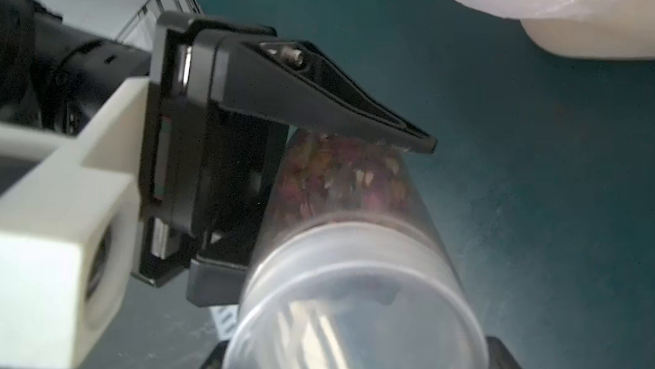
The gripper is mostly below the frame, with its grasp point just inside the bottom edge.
(1) How far is the translucent lid @ 355,368 from where the fingertips are?
Solution: 8 mm
